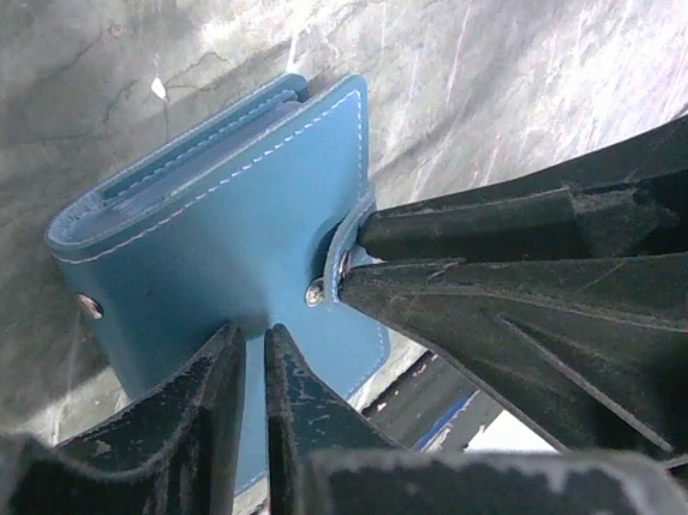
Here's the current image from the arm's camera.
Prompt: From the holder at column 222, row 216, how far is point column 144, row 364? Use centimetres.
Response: 3.6 centimetres

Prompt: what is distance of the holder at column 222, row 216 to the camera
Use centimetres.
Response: 12.4 centimetres

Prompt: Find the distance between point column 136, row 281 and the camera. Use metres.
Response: 0.114 metres

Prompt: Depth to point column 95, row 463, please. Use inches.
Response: 2.6 inches

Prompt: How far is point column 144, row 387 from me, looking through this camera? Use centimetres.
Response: 12.9 centimetres

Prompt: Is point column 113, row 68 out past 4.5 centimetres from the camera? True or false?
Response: True

